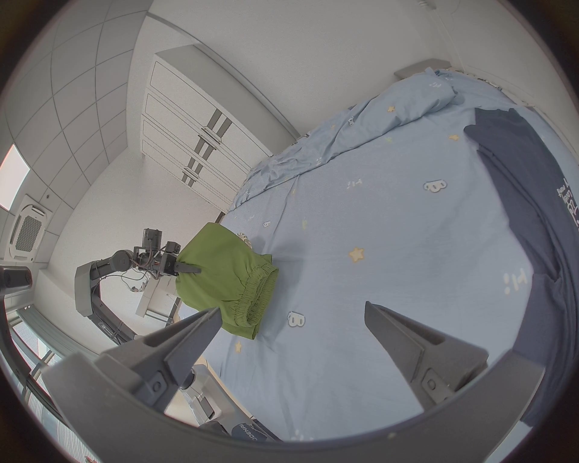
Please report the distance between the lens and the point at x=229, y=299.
343 millimeters
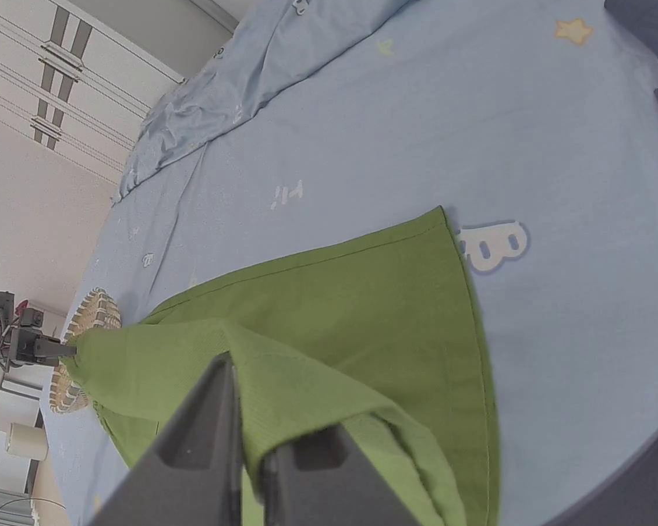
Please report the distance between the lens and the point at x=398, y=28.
326 millimeters
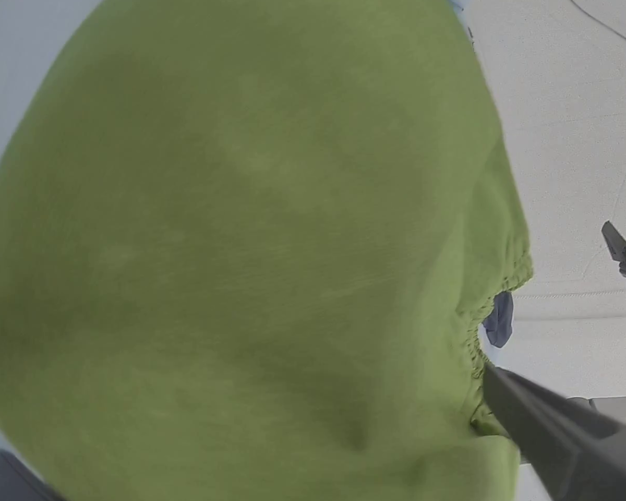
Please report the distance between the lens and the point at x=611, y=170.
453 millimeters
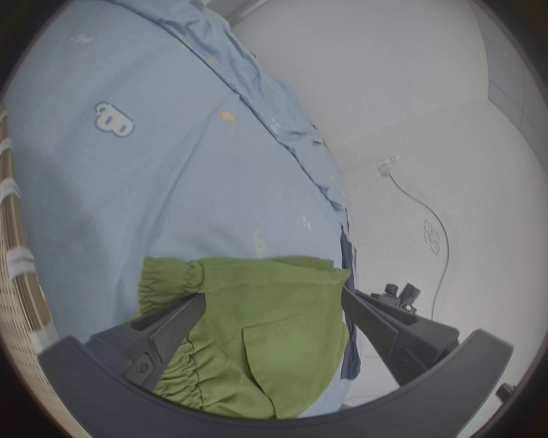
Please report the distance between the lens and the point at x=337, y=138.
1428 millimeters
